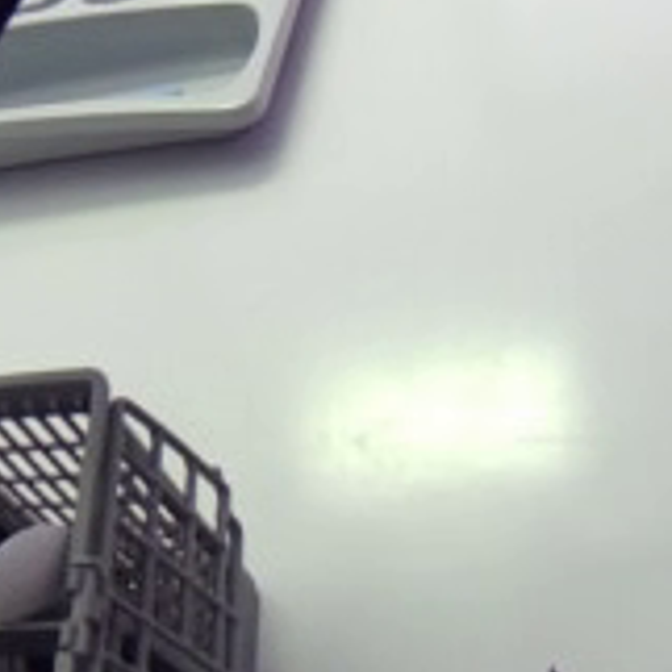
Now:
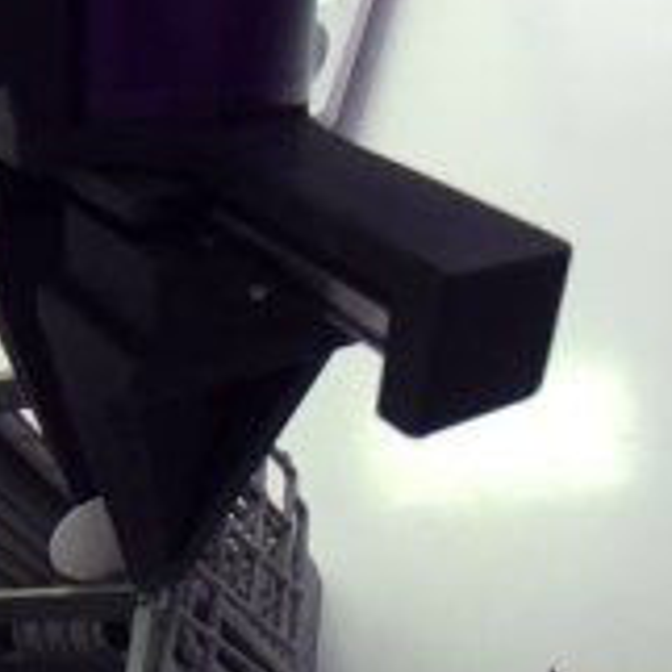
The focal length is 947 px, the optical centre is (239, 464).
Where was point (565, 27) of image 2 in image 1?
[506, 10]
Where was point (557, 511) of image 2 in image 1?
[503, 520]
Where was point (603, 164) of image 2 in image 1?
[546, 153]
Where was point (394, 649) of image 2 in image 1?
out of view
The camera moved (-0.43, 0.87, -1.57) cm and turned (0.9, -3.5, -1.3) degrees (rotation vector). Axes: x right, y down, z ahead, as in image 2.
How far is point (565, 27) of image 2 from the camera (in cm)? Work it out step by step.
Same point in image 1: (506, 10)
Lens distortion: too large to triangulate
Depth by eye: about 42.1 cm
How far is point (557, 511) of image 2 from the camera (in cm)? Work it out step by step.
Same point in image 1: (503, 520)
Lens distortion: too large to triangulate
Depth by eye: about 30.0 cm
